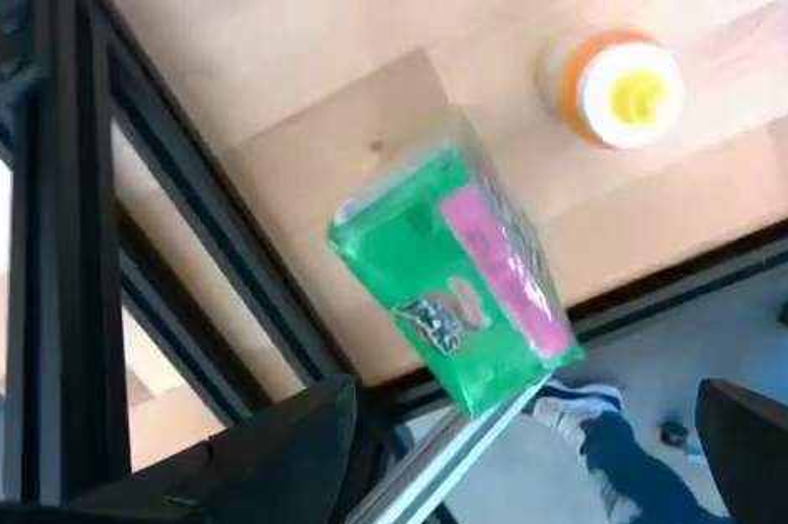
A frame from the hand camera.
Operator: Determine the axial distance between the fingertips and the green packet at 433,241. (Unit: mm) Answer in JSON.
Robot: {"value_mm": 38}
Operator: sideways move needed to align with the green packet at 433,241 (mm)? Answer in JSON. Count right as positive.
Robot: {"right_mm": -21}
